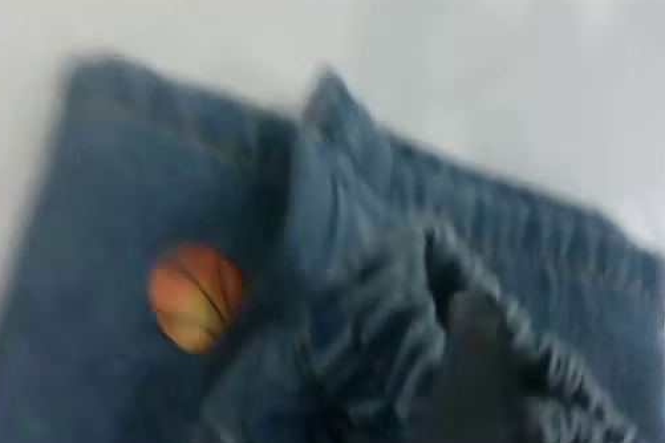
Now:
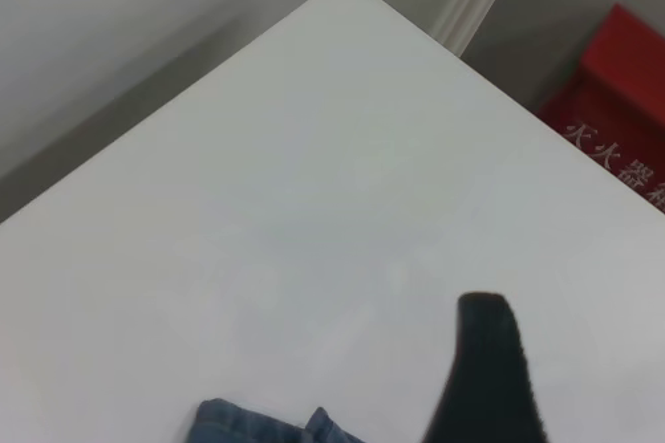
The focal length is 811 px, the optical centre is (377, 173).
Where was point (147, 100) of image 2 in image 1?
out of view
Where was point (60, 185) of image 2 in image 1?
out of view
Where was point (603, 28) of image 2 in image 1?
out of view
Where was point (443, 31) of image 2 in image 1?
out of view
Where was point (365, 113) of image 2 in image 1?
out of view
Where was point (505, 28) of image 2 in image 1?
out of view
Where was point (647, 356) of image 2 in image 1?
out of view
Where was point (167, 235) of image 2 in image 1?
out of view
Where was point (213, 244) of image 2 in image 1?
out of view
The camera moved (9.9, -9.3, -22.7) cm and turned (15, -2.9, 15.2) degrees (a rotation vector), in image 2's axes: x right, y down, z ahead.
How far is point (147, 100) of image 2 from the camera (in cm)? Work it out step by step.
Same point in image 1: out of view, so can't triangulate
Depth by eye ≈ 77.2 cm
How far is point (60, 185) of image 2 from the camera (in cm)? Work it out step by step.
Same point in image 1: out of view, so can't triangulate
Depth by eye ≈ 56.3 cm
